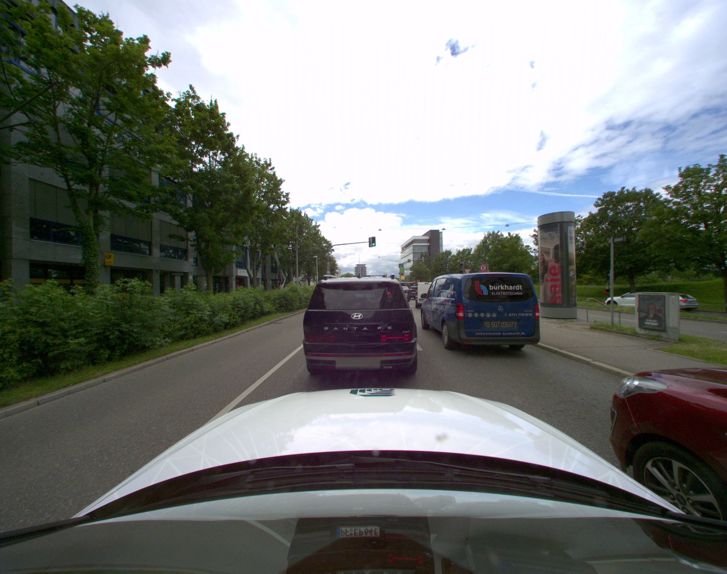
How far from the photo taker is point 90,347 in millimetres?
5329

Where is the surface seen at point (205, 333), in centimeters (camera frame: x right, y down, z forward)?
(-543, 159, 905)

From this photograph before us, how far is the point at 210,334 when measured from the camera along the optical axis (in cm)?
933

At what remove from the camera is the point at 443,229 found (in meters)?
38.5

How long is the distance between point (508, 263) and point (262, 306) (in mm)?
38266

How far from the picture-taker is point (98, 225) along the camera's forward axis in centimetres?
1134

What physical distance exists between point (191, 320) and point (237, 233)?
15.3 meters

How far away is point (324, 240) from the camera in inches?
2218

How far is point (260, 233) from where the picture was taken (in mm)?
25594

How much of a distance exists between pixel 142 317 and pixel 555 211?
15.5m

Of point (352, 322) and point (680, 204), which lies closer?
point (352, 322)

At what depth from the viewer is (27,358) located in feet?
15.1

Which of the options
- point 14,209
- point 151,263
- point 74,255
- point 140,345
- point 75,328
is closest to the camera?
point 75,328

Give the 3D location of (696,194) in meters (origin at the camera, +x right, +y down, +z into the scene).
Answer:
(25.95, -7.14, 21.55)

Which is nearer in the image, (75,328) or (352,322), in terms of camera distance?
(352,322)

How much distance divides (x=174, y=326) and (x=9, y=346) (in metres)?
3.57

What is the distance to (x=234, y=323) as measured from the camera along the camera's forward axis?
10.9 metres

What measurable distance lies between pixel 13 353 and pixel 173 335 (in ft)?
11.2

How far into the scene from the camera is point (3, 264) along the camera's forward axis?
1437cm

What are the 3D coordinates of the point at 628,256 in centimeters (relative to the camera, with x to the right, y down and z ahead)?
(2834, -312, 2961)

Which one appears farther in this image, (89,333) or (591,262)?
(591,262)

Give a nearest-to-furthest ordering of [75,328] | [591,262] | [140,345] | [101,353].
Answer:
[75,328] → [101,353] → [140,345] → [591,262]

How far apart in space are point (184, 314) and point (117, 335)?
9.36 feet
